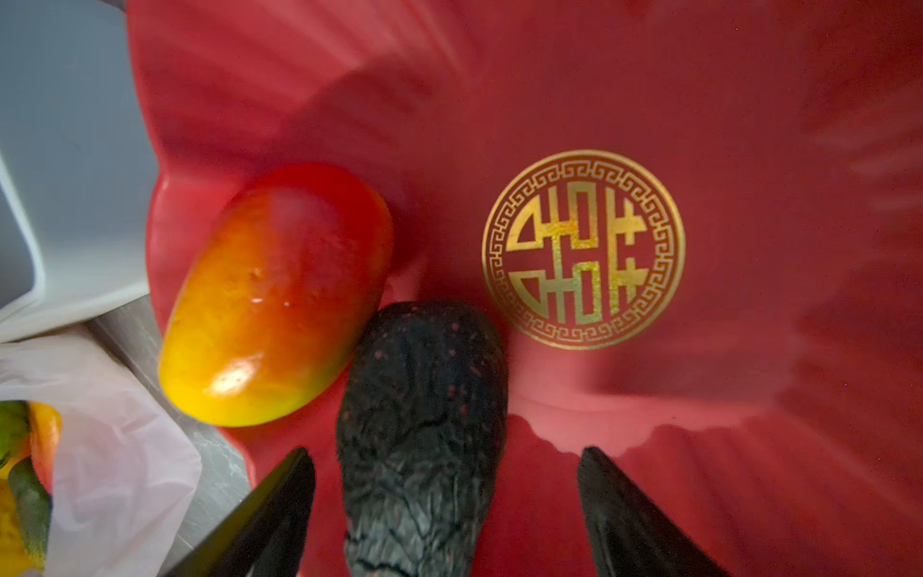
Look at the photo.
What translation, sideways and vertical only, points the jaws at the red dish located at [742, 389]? Right by 0.087 metres / up by 0.017 metres.
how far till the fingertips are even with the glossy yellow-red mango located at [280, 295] 0.009 metres.
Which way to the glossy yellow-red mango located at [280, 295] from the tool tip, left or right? Left.
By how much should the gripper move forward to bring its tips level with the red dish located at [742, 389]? 0.009 metres.
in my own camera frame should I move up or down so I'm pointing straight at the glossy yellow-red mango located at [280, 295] Up.
